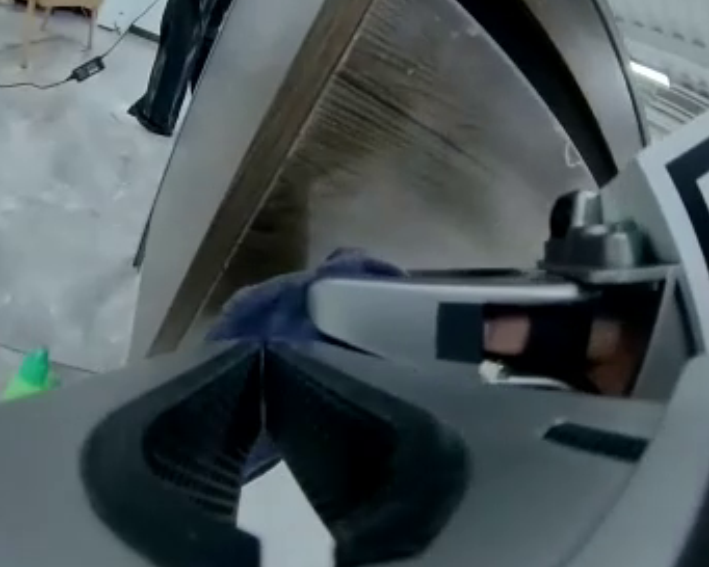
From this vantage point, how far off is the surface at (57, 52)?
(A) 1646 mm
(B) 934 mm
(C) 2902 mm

(B) 934 mm

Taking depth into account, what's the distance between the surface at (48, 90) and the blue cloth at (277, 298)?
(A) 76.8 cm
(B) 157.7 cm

(B) 157.7 cm

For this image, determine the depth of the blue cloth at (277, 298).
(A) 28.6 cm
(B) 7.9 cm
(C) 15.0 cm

(C) 15.0 cm

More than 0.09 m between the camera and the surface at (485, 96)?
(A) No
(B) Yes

(B) Yes

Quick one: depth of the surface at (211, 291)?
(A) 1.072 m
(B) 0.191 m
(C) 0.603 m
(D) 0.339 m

(B) 0.191 m

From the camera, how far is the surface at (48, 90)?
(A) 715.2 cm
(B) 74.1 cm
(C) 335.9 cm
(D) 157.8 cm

(B) 74.1 cm

